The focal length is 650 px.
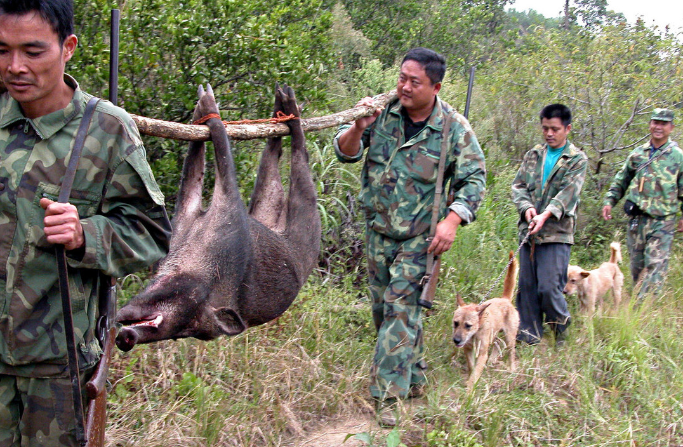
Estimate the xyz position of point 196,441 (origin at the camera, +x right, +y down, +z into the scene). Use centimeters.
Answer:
(-88, 133, 394)

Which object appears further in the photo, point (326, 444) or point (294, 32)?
point (294, 32)

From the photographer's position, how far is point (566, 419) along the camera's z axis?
4.77 meters

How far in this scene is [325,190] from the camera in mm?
7458

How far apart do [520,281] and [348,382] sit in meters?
2.51

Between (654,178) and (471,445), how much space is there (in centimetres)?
459

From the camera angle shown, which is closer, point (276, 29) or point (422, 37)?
point (276, 29)

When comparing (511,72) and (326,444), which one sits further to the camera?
(511,72)

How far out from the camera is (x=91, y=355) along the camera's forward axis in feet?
8.17

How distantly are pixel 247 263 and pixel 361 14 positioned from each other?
10346 mm

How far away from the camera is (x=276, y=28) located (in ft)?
19.5

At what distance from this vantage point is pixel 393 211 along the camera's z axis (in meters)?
4.80

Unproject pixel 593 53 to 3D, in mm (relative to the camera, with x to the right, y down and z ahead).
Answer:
(3865, -2602, 9920)

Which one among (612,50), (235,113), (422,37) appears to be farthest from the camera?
(422,37)

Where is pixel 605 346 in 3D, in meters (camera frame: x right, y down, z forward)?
(2.35, 1.10, 5.76)

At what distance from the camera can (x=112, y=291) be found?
264 cm

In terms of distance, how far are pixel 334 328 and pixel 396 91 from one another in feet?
6.95

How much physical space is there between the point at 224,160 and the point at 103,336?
1.86 meters

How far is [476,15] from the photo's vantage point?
1468 centimetres

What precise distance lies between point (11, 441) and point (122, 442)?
4.97 ft

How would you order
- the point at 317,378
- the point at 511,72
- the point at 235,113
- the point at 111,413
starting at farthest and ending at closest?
the point at 511,72 → the point at 235,113 → the point at 317,378 → the point at 111,413

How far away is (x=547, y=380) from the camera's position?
17.4 feet

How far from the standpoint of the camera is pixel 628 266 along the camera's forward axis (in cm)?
852
